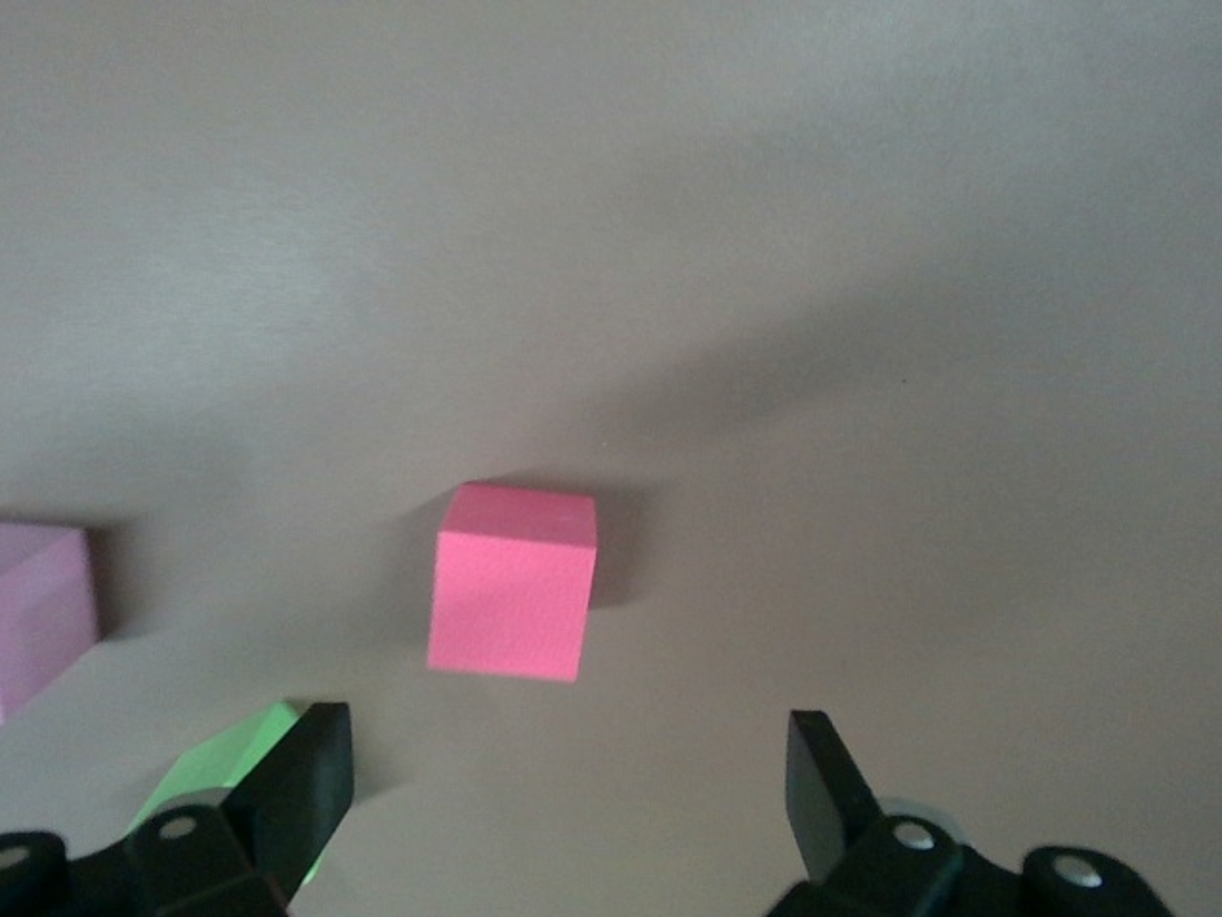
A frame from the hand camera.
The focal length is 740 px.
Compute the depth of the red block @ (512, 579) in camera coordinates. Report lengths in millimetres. 288 millimetres
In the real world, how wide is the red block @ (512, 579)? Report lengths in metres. 0.060 metres
